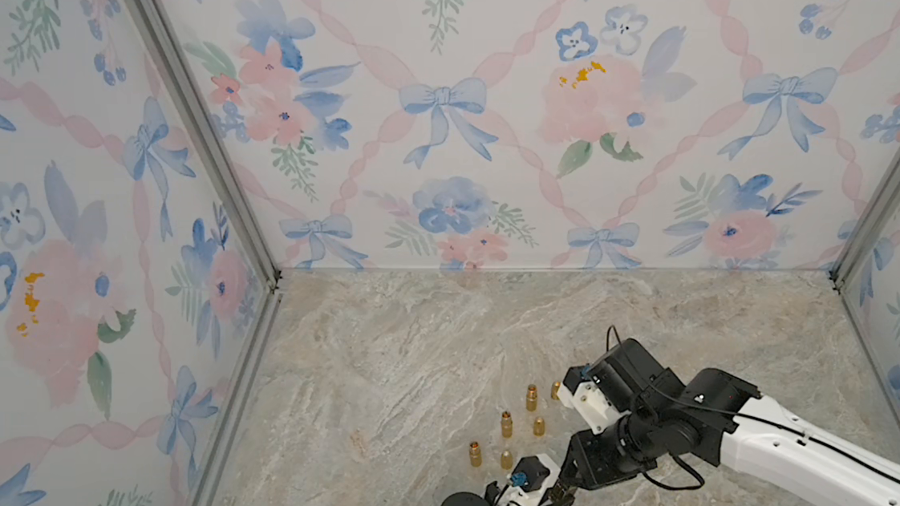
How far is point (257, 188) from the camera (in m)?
1.112
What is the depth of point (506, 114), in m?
1.002
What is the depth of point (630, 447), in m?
0.658
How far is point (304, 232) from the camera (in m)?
1.197
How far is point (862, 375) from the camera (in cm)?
108.1
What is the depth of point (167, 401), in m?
0.926
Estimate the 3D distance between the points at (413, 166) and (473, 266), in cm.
26.5
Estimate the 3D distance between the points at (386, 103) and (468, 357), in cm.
45.4
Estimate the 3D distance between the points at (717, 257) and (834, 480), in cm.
82.9
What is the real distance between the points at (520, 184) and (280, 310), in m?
0.537
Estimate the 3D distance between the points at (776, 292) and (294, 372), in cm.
94.5
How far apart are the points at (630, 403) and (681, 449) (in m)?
0.069
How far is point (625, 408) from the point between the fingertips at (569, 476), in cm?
18.4
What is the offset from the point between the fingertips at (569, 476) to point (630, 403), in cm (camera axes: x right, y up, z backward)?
4.8, 11.5, 17.2
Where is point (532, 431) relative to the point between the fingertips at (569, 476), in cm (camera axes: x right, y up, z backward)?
-4.4, 2.2, -22.2
